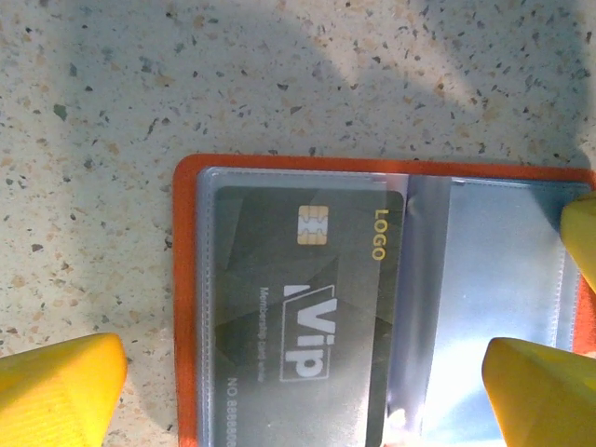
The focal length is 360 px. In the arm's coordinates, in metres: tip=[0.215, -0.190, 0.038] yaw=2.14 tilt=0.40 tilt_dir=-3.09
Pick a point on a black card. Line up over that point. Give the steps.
Black card: at (298, 317)
Spot straight below the gripper: (289, 323)
Error right in the picture ≈ 0.003 m
Error up in the picture ≈ 0.001 m
Picture right, in the arm's axes = (cos(yaw), sin(yaw)) = (cos(2.14), sin(2.14)) = (-0.539, 0.842)
Picture up, in the arm's axes = (-sin(yaw), cos(yaw)) = (-0.842, -0.539)
Move = error right * picture right + error up * picture up = 0.003 * (-0.539, 0.842) + 0.001 * (-0.842, -0.539) = (-0.002, 0.002) m
Goal = tip + move = (0.215, -0.190) + (-0.002, 0.002) = (0.213, -0.188) m
Length of the move = sqrt((-0.002)^2 + 0.002^2) = 0.003 m
Lined up before the move (within 0.02 m)? 0.003 < 0.02, so yes
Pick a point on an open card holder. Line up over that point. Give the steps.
Open card holder: at (184, 279)
Spot straight below the gripper: (289, 323)
Error right in the picture ≈ -0.031 m
Error up in the picture ≈ 0.014 m
Picture right, in the arm's axes = (cos(yaw), sin(yaw)) = (cos(2.14), sin(2.14)) = (-0.539, 0.842)
Picture up, in the arm's axes = (-sin(yaw), cos(yaw)) = (-0.842, -0.539)
Move = error right * picture right + error up * picture up = -0.031 * (-0.539, 0.842) + 0.014 * (-0.842, -0.539) = (0.005, -0.034) m
Goal = tip + move = (0.215, -0.190) + (0.005, -0.034) = (0.220, -0.224) m
Length of the move = sqrt(0.005^2 + (-0.034)^2) = 0.034 m
Lined up before the move (within 0.02 m)? 0.034 >= 0.02, so no
